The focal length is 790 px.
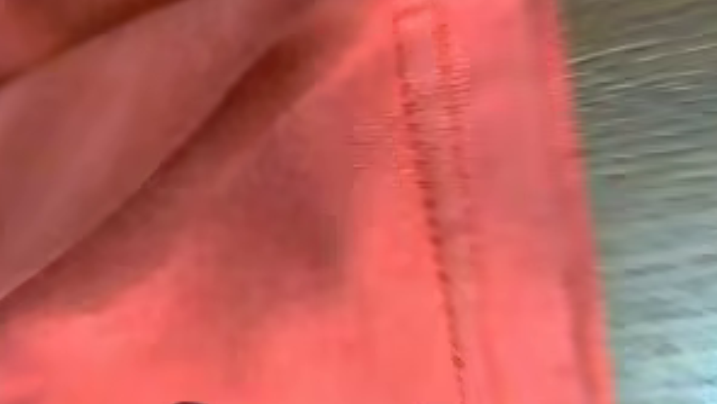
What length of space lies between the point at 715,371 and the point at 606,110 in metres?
0.045

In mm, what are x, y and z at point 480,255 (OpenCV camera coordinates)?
(19, 8, 126)

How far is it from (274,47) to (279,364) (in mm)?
53

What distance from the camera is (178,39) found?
0.121 meters

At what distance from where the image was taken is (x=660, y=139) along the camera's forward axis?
11.9 cm

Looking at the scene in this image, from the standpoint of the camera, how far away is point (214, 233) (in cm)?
13.1

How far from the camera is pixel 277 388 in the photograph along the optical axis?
0.135 metres

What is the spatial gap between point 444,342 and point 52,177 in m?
0.071

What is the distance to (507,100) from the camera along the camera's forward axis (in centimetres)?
11.9

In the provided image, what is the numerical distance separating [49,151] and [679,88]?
0.328ft

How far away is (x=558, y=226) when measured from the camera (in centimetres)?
12.4

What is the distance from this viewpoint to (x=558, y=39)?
0.382 feet

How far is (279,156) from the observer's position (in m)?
0.126

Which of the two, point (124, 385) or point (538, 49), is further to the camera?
point (124, 385)

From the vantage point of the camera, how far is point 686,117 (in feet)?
0.387

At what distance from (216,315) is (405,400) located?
0.114 feet

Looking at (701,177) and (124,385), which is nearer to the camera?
(701,177)

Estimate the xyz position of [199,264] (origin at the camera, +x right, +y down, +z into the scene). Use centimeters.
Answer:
(-2.7, 1.1, 13.3)

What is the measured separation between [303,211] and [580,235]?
0.043 metres

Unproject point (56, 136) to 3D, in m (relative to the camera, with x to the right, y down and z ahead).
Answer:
(-0.051, -0.011, 0.128)
